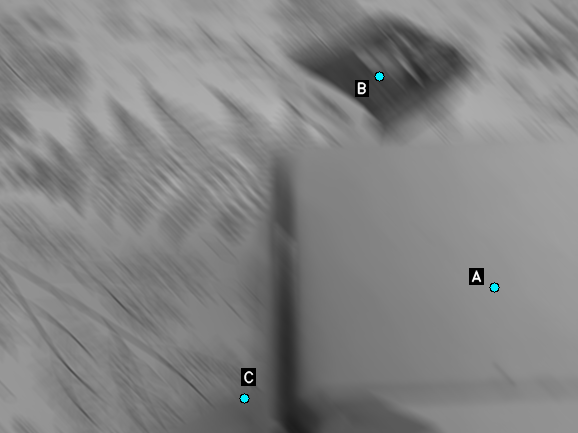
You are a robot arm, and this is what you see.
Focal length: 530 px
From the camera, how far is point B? roughly 246 mm
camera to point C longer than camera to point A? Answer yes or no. yes
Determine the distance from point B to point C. roughly 195 mm
